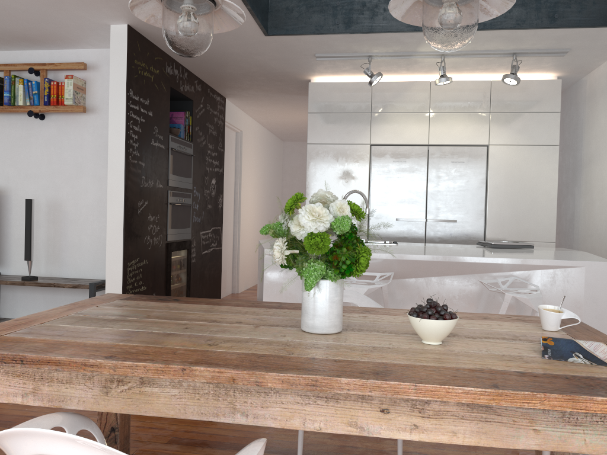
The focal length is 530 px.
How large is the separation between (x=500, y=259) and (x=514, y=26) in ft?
5.90

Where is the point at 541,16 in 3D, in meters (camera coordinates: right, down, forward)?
(1.72, -1.52, 3.79)

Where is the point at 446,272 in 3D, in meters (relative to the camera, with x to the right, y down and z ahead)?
(0.90, 0.28, 3.30)

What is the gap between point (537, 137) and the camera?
4.97 metres

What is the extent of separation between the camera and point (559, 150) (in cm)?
571

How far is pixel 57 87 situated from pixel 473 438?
4457 mm

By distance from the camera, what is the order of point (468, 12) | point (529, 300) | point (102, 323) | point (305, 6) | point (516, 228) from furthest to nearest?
point (516, 228), point (305, 6), point (529, 300), point (102, 323), point (468, 12)

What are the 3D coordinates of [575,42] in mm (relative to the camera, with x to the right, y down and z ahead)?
(2123, -1444, 4098)

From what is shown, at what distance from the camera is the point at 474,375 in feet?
4.00

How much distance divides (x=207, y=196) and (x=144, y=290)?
1.72 m

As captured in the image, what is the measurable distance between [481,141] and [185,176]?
2.89 m

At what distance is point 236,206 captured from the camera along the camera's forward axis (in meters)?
7.23

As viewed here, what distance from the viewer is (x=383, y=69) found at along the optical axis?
497 centimetres

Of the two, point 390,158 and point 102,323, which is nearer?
point 102,323

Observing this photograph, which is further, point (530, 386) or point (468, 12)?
point (468, 12)

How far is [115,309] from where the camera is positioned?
191 cm

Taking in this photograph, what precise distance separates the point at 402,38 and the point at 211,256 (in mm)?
3231

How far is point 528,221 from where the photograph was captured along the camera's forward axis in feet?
16.4

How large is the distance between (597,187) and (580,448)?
413cm

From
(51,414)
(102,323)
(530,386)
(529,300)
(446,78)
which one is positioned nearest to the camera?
(530,386)

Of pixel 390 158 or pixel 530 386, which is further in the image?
pixel 390 158

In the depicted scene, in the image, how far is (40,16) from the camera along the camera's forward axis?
3.86 meters

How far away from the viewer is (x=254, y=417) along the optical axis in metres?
1.26
